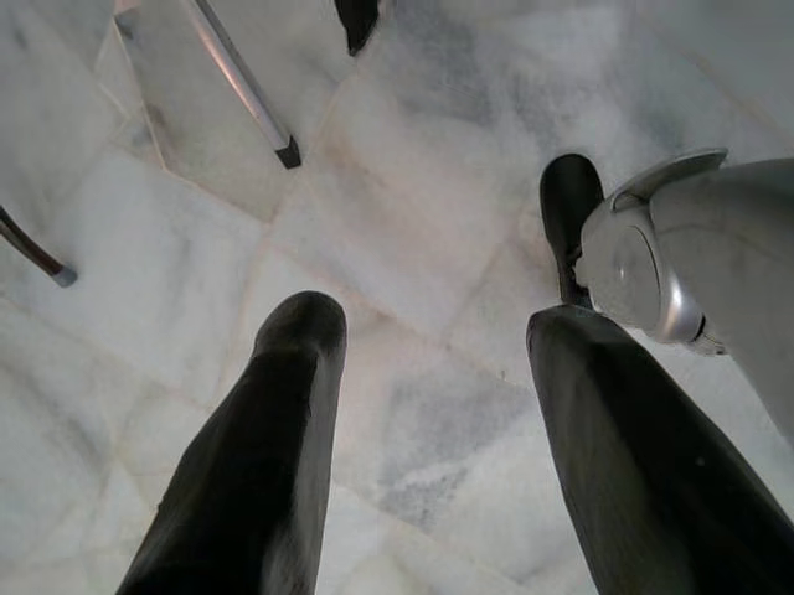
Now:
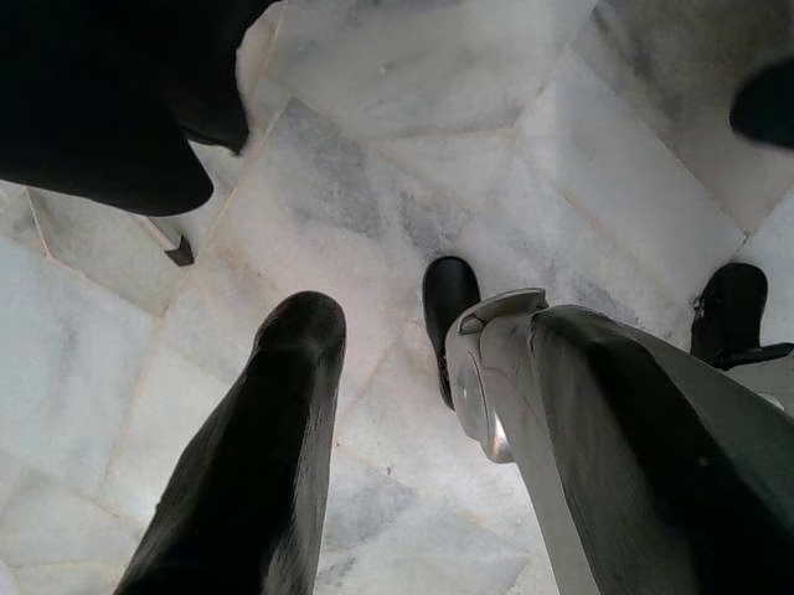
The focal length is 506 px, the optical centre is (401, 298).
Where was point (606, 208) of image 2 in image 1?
[743, 74]
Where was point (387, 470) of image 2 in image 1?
[501, 373]
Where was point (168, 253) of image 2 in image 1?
[278, 153]
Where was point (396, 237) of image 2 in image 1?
[508, 123]
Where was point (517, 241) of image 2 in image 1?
[641, 118]
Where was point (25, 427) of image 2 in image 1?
[145, 338]
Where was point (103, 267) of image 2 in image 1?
[215, 174]
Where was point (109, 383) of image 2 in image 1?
[221, 292]
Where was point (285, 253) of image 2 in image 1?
[393, 148]
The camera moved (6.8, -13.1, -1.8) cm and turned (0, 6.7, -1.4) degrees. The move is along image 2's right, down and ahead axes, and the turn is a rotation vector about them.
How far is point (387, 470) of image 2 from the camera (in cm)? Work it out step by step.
In image 1: (501, 373)
Lens distortion: small
With the camera's turn undone = (501, 373) rotated by (0, -6.7, 1.4) degrees = (439, 373)
Shift in y = 373 - 470 = -97 px
Pixels from centre = 373 - 298 = 75 px
Depth = (focal length * move down - pixels from centre * move ahead) / shift = (506 * (-13.1) - 75 * (-1.8)) / (-97) = (-6628.6 - (-135)) / (-97) = -6493.6 / (-97) = 66.9 cm
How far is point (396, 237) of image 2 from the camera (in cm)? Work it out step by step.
In image 1: (508, 123)
Lens distortion: small
With the camera's turn undone = (508, 123) rotated by (0, -6.7, 1.4) degrees = (452, 128)
Shift in y = 128 - 237 = -109 px
Pixels from centre = 128 - 298 = -170 px
Depth = (focal length * move down - pixels from centre * move ahead) / shift = (506 * (-13.1) - (-170) * (-1.8)) / (-109) = (-6628.6 - 306) / (-109) = -6934.6 / (-109) = 63.6 cm
